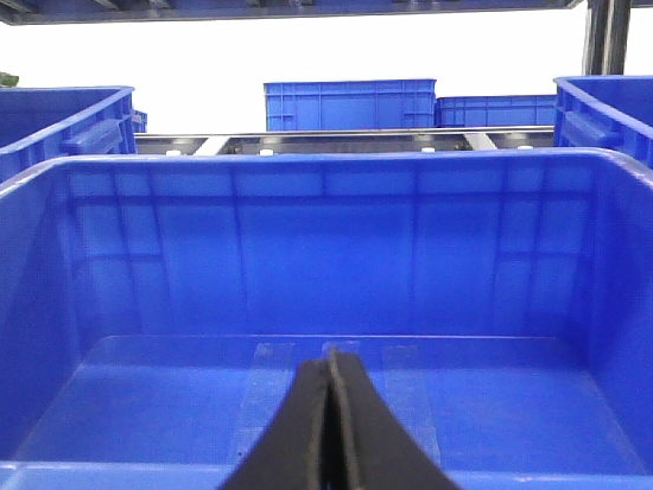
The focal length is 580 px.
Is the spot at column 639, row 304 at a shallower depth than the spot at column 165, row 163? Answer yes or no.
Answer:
yes
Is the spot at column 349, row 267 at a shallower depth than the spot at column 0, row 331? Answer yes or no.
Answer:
no
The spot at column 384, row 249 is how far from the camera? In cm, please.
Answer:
Roughly 44.8 cm.
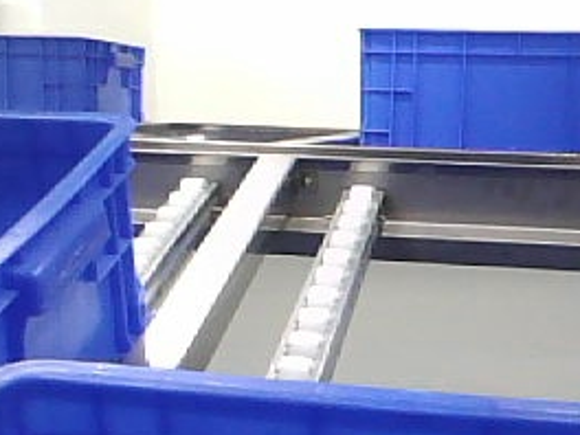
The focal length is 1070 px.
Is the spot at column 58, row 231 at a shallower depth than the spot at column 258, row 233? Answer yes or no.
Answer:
yes
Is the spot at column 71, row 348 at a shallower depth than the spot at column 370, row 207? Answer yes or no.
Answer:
yes
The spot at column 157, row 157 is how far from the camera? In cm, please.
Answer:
Roughly 107.4 cm.
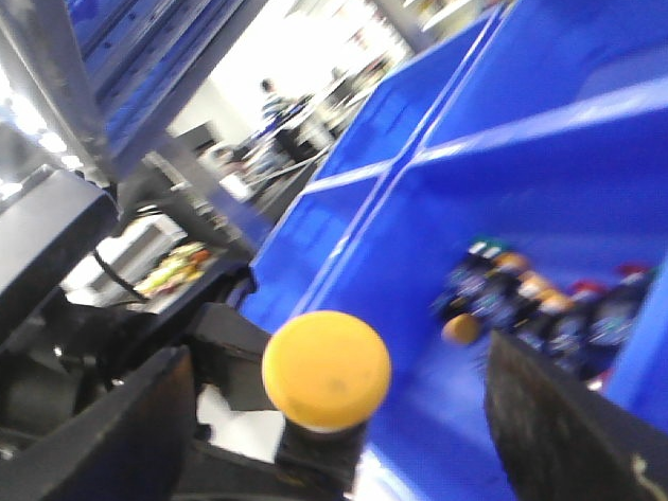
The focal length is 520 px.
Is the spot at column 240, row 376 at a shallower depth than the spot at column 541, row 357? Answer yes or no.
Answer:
no
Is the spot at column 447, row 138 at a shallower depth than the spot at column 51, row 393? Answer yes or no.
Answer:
no
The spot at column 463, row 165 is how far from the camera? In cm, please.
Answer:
Roughly 62.1 cm.
